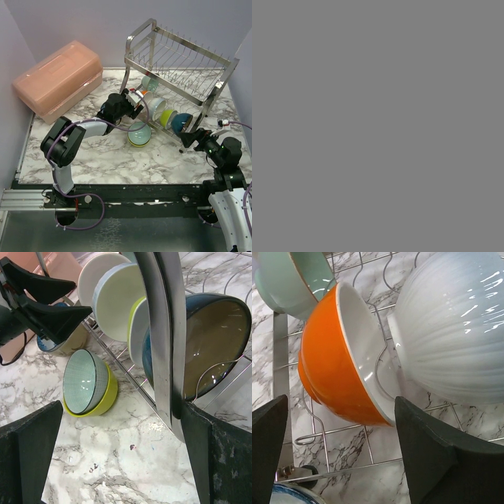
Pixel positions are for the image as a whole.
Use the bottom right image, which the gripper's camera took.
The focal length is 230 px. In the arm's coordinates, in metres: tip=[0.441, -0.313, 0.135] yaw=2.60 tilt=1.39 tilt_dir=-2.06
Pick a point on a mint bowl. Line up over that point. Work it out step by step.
Mint bowl: pixel (288, 271)
Where the gripper would land: (340, 401)
Offset right in the image ≈ -0.043 m
Offset up in the image ≈ 0.116 m
Image right, in the arm's axes = (cos(yaw), sin(yaw)) = (cos(2.60), sin(2.60)) = (-0.857, 0.516)
Image up, in the arm's axes = (-sin(yaw), cos(yaw)) = (-0.516, -0.857)
Move = offset right × image right + offset up × image up = -0.043 × (-0.857, 0.516) + 0.116 × (-0.516, -0.857) = (-0.023, -0.122) m
Goal = tip + move = (0.441, -0.313) + (-0.023, -0.122) = (0.418, -0.435) m
Distance to move = √((-0.023)² + (-0.122)²) = 0.124 m
Lined up to begin with (within 0.02 m)? 0.124 ≥ 0.02, so no
